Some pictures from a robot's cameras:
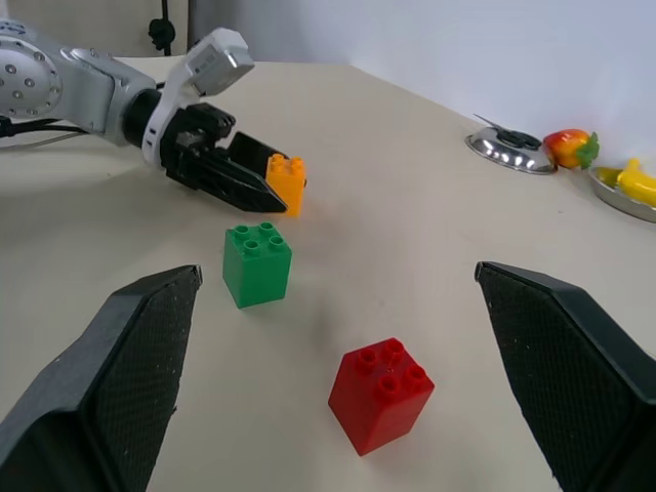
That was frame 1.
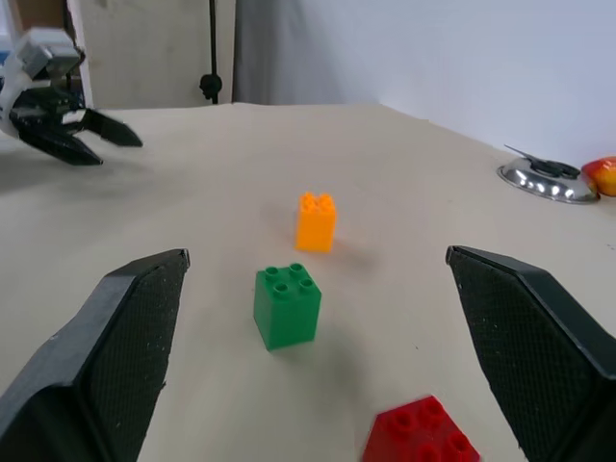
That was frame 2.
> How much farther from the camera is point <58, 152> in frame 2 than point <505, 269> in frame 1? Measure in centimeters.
29.8 cm.
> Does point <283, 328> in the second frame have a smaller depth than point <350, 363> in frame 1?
No.
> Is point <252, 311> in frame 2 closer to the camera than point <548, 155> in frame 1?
Yes.
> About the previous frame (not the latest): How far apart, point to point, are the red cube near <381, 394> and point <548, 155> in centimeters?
56.2 cm.
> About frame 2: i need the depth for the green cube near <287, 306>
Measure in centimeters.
21.7 cm.
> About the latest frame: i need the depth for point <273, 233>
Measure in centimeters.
34.9 cm.
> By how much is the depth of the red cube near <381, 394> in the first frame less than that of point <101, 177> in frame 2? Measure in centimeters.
22.7 cm.
